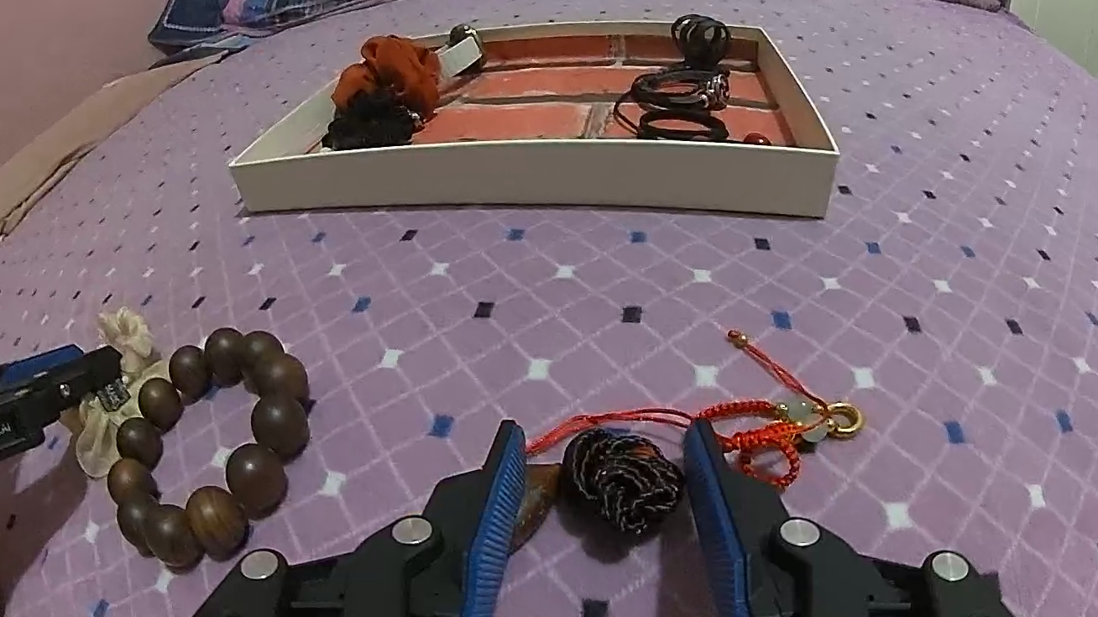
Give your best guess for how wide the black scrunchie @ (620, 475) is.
approximately 3.0 centimetres
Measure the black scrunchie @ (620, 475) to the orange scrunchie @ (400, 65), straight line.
approximately 30.0 centimetres
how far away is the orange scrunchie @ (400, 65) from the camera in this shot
approximately 29.7 centimetres
